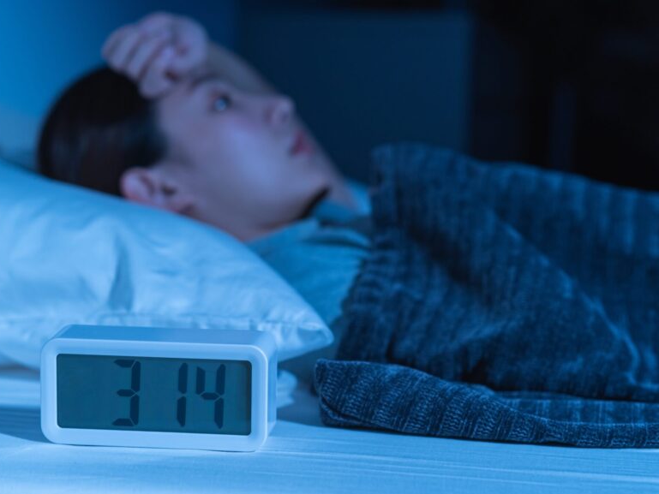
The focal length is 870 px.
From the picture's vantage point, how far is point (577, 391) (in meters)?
0.80

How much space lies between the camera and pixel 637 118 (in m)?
3.10

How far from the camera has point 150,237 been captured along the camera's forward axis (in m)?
0.88

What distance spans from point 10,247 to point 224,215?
18.8 inches

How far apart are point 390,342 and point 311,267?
0.56ft

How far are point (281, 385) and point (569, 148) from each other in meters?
2.54

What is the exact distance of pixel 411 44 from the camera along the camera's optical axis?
7.97ft

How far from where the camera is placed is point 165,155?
1.29m

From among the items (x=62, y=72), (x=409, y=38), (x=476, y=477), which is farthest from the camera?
(x=409, y=38)

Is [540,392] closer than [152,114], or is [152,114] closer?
[540,392]

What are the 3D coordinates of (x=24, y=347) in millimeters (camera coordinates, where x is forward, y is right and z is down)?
(820, -289, 95)

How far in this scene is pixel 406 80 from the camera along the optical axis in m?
2.44

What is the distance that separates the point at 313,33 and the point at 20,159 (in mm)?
1329

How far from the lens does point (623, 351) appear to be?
2.69 ft

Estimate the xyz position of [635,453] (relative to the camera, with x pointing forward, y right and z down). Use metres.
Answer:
(0.68, 0.24, 0.16)

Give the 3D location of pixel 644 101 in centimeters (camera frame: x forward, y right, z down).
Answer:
(308, 111, -51)

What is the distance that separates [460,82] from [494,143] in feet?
1.37

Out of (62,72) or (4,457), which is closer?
(4,457)

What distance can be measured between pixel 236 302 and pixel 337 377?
14 centimetres

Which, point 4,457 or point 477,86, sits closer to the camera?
point 4,457

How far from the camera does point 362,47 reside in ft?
8.09

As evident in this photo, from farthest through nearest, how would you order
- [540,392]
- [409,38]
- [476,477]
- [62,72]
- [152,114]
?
1. [409,38]
2. [62,72]
3. [152,114]
4. [540,392]
5. [476,477]

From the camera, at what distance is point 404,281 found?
937 millimetres
